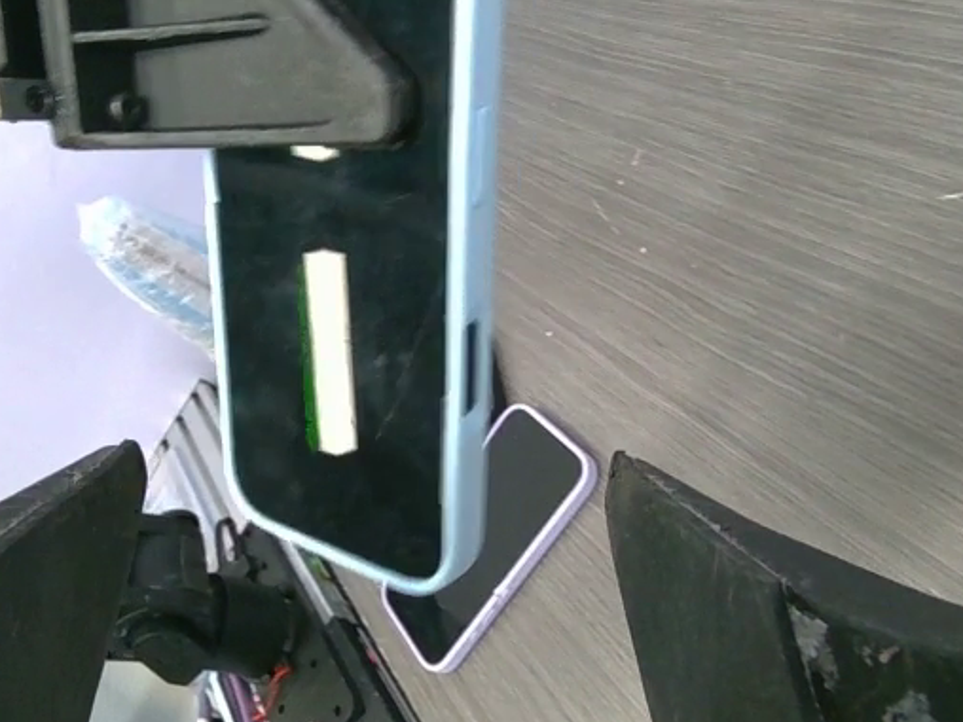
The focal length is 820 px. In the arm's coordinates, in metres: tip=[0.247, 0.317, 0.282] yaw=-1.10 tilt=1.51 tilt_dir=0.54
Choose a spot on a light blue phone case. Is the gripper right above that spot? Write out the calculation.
Light blue phone case: pixel (461, 537)
Going straight down, the gripper lands at: (894, 706)
Gap right in the picture ≈ -0.009 m
Gap up in the picture ≈ 0.000 m
Picture right, in the arm's axes = (cos(yaw), sin(yaw)) = (cos(-1.10), sin(-1.10)) = (0.454, -0.891)
Picture up, in the arm's axes = (-sin(yaw), cos(yaw)) = (0.891, 0.454)
Move = gap right * picture right + gap up * picture up = -0.009 * (0.454, -0.891) + 0.000 * (0.891, 0.454) = (-0.004, 0.008) m
New position = tip + move = (0.247, 0.317) + (-0.004, 0.008) = (0.243, 0.325) m
Length of the move = sqrt((-0.004)^2 + 0.008^2) = 0.009 m
Lined up (within 0.02 m)? 0.009 < 0.02, so yes
